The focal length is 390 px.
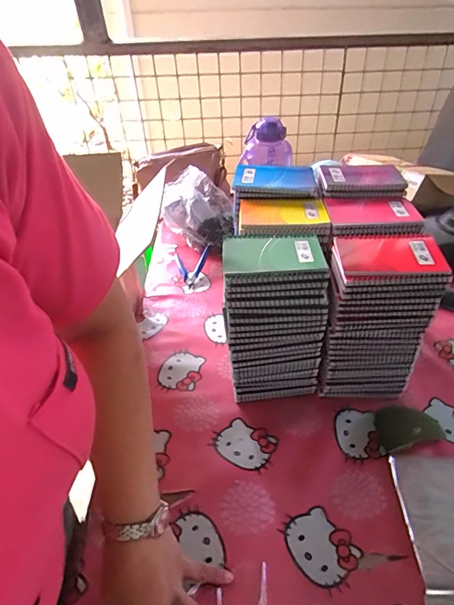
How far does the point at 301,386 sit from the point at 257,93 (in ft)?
2.628

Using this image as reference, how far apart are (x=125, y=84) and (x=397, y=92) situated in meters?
0.724

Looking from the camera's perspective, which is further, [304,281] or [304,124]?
[304,124]

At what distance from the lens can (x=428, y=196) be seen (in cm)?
93.3

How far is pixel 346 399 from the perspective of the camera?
62.3 cm

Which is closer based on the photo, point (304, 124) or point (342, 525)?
point (342, 525)

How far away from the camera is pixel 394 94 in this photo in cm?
103.4

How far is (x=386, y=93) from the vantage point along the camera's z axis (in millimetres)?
1017

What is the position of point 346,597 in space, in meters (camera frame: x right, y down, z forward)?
(0.133, 0.327, 0.442)

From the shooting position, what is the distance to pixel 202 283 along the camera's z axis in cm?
85.6

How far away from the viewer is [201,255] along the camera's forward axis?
0.926 metres

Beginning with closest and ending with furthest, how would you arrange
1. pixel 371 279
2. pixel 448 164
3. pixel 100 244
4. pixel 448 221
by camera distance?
pixel 100 244 → pixel 371 279 → pixel 448 221 → pixel 448 164

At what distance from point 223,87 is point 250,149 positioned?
183 millimetres

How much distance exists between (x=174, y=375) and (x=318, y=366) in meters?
0.244

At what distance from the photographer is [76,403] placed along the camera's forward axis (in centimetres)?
25.9

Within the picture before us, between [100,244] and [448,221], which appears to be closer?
[100,244]

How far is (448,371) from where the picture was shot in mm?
653

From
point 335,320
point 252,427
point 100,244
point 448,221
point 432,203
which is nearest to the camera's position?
point 100,244

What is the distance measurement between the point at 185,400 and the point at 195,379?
43 mm

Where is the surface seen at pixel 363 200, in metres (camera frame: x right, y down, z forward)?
(0.216, -0.161, 0.605)

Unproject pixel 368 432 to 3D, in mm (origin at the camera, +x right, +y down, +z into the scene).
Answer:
(213, 195, 587)

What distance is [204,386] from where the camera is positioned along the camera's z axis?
661mm

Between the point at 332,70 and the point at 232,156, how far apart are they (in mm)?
343
